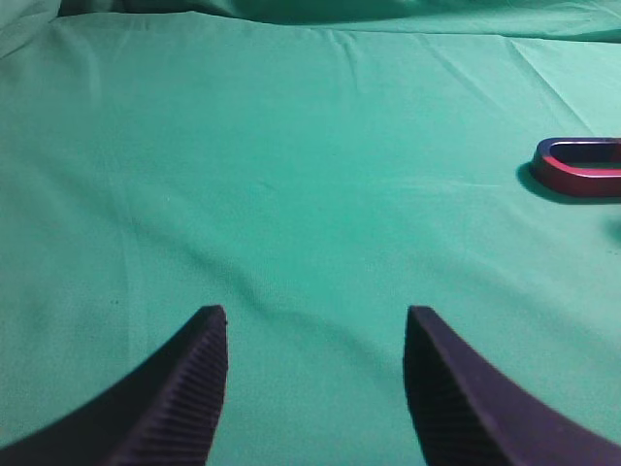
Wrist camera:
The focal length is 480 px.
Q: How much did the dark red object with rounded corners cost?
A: Can't tell from the photo
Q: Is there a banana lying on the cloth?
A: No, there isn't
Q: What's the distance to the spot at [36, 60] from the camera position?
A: 46.3 cm
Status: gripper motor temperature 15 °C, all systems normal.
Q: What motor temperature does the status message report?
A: The reported motor temperature is 15 °C.
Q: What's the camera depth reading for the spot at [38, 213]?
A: 29.6 cm
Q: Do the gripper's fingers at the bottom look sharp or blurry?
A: The gripper's fingers look blurry and out of focus.
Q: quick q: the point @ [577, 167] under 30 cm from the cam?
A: No
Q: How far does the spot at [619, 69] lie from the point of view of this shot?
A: 52.9 cm
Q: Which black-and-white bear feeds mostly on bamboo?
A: The giant panda
